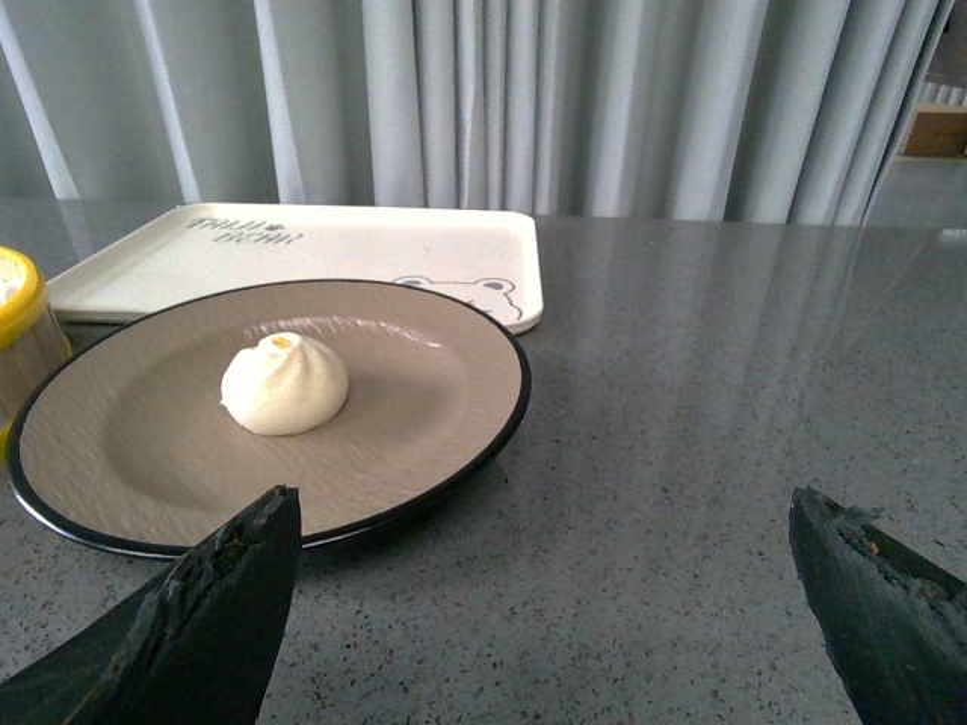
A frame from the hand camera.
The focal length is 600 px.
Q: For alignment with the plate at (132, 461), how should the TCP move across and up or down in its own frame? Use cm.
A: left 15.9cm and down 9.2cm
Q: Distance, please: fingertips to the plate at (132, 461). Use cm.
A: approx. 22.2cm
